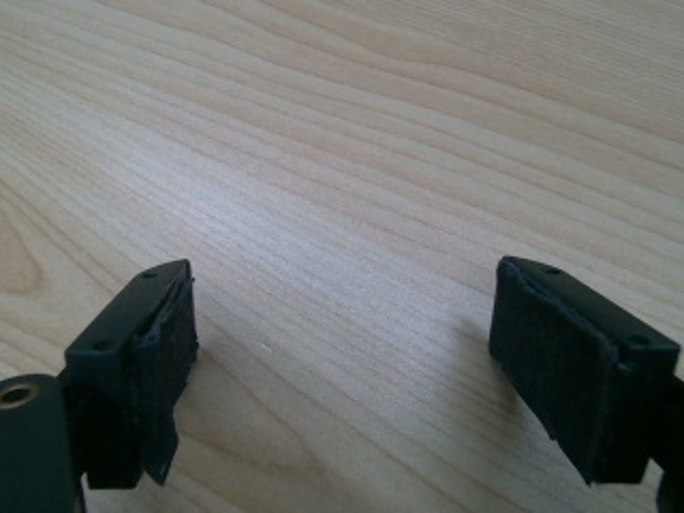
Quick check: how far is the spot at pixel (20,257) from the spot at pixel (409,101)?
[A] 121 millimetres [B] 300 millimetres [C] 190 millimetres
Answer: A
What is the direct line distance between the spot at pixel (48,65) and the spot at pixel (152,332)?
[A] 134 millimetres [B] 73 millimetres
Answer: A
Compare the spot at pixel (152,332) with the spot at pixel (398,340): which one is closer to the camera?
[A] the spot at pixel (398,340) [B] the spot at pixel (152,332)
Answer: B
From where the camera stands, is the spot at pixel (146,182) or the spot at pixel (409,101) closer?
[A] the spot at pixel (409,101) [B] the spot at pixel (146,182)
Answer: B
I need to know: is the spot at pixel (48,65) nearer the camera than the spot at pixel (20,257) is?
[A] No [B] Yes
Answer: A
